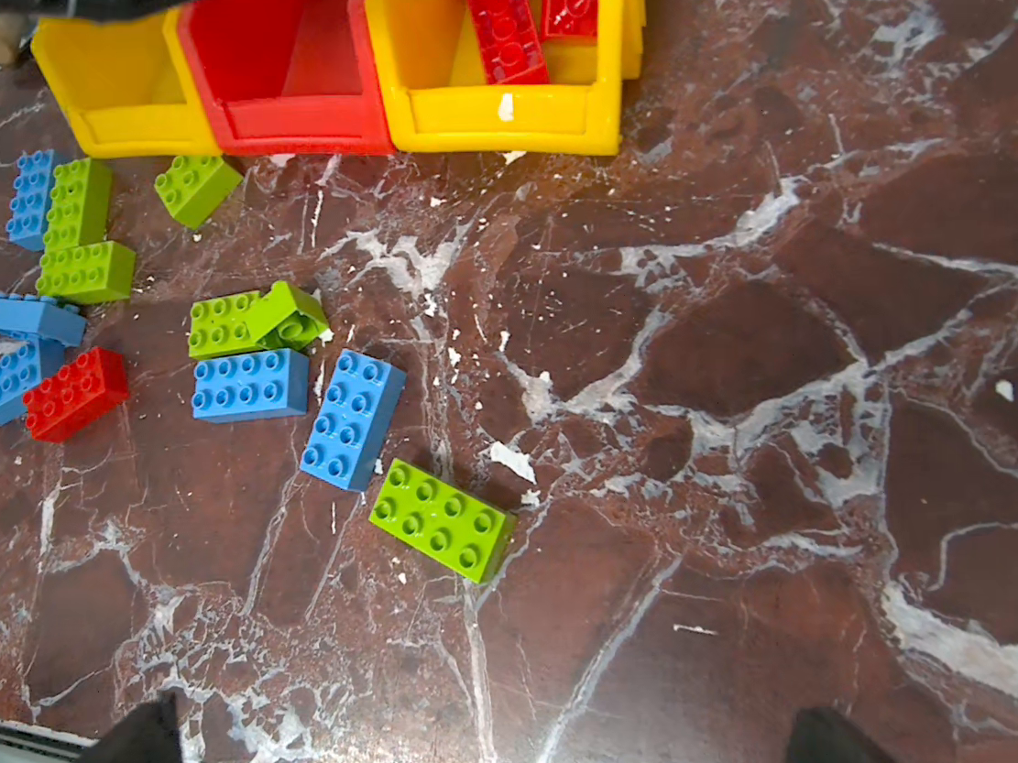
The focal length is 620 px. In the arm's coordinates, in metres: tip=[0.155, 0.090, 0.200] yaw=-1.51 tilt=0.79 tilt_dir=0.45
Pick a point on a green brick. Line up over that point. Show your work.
Green brick: pixel (443, 522)
Where the gripper would land: (626, 615)
Gap right in the image ≈ -0.079 m
Gap up in the image ≈ 0.038 m
Image right, in the arm's axes = (cos(yaw), sin(yaw)) = (cos(-1.51), sin(-1.51)) = (0.061, -0.998)
Image up, in the arm's axes = (-sin(yaw), cos(yaw)) = (0.998, 0.061)
Move = gap right · image right + gap up · image up = -0.079 · (0.061, -0.998) + 0.038 · (0.998, 0.061) = (0.033, 0.081) m
Target = tip + move = (0.155, 0.090) + (0.033, 0.081) = (0.188, 0.171) m
Distance to move = √(0.033² + 0.081²) = 0.087 m
Lined up already (within 0.02 m)? 0.087 ≥ 0.02, so no
